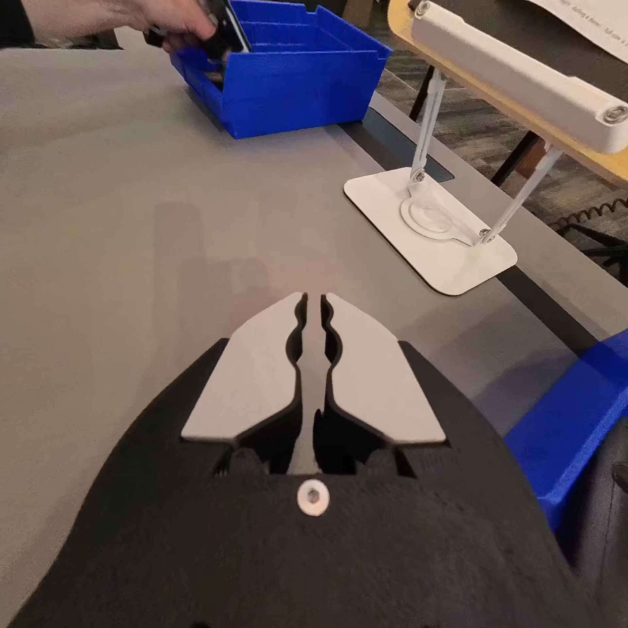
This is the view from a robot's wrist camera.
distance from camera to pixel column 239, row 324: 25 centimeters
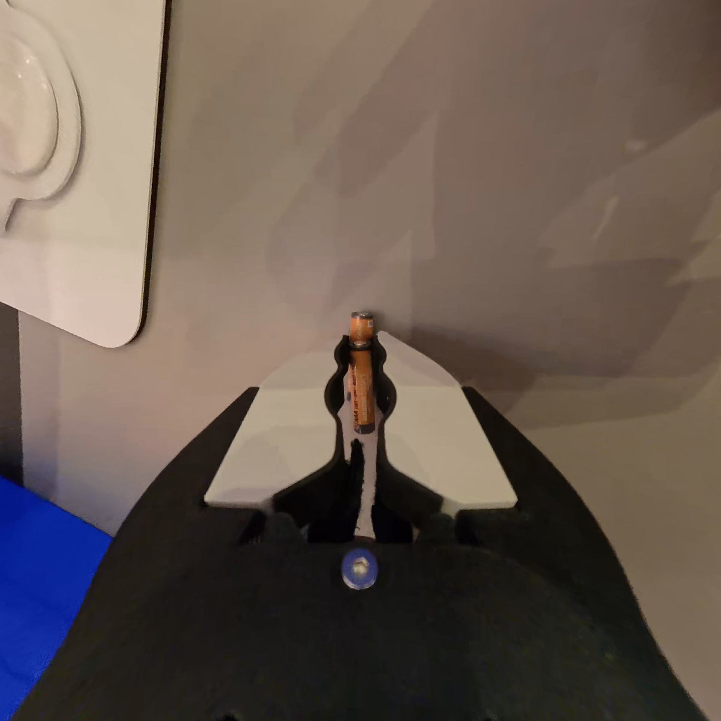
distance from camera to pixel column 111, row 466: 22 centimeters
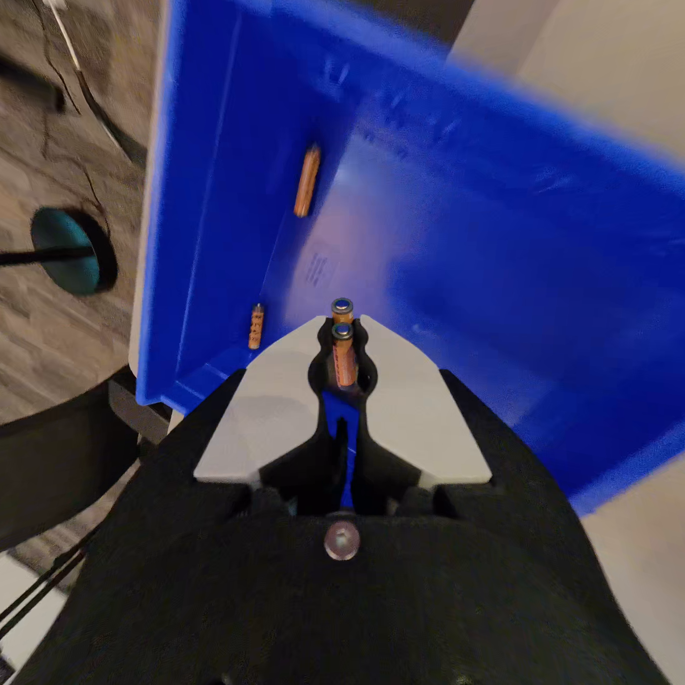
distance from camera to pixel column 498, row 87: 8 centimeters
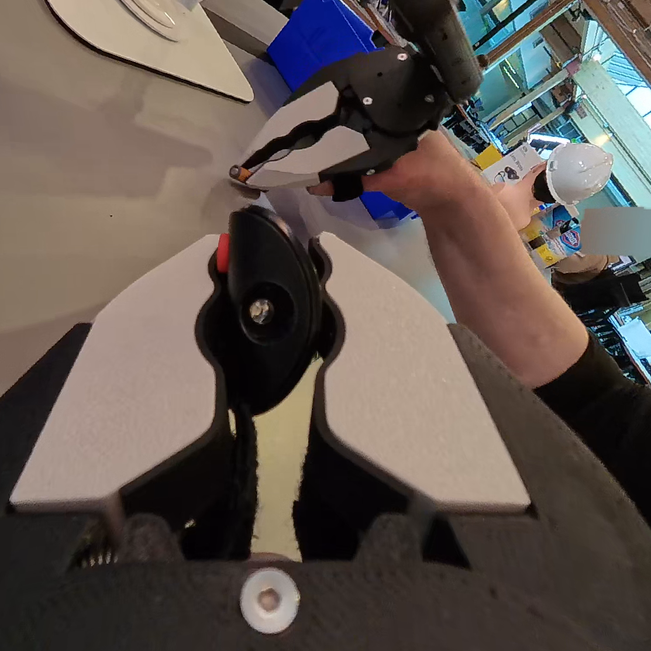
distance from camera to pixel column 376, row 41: 330 centimeters
